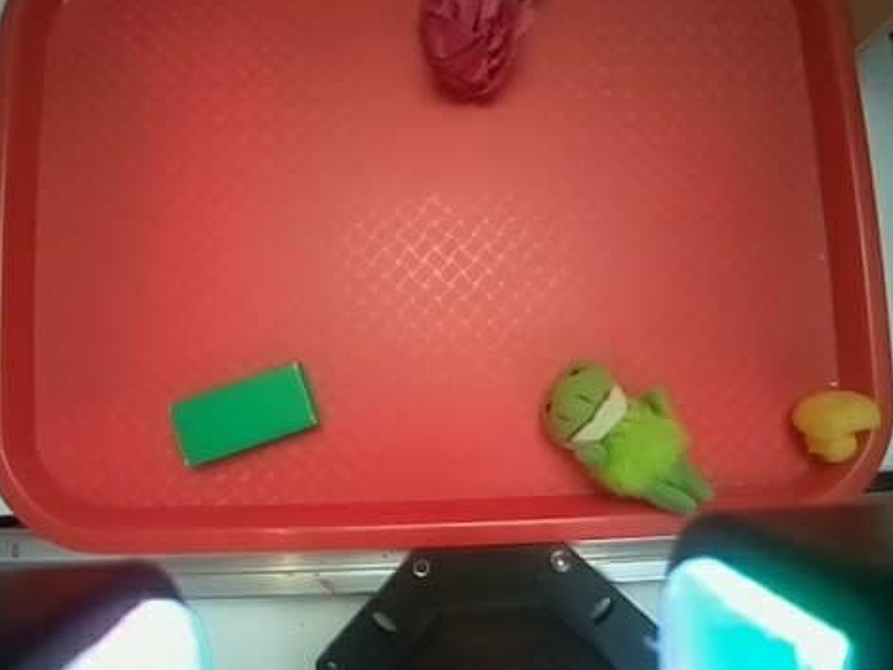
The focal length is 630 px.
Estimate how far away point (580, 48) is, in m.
0.301
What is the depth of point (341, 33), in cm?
29.7
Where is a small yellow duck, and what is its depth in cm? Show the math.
Pixel: (836, 424)
Opposite edges: (806, 441), (874, 402)
Size in pixels = √((874 − 806)² + (441 − 402)²) = 78 px
Actual size ≈ 3.5 cm
Depth = focal length × actual size / size in pixels = 630 × 3.5 / 78 = 28.3 cm
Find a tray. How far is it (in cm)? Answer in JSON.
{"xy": [90, 144], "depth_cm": 29.0}
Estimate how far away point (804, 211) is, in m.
0.301
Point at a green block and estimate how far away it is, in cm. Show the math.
Pixel: (245, 410)
Opposite edges: (175, 439), (311, 392)
Size in pixels = √((311 − 175)² + (439 − 392)²) = 144 px
Actual size ≈ 6.3 cm
Depth = focal length × actual size / size in pixels = 630 × 6.3 / 144 = 27.6 cm
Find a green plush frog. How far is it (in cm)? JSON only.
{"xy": [620, 435], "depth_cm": 26.8}
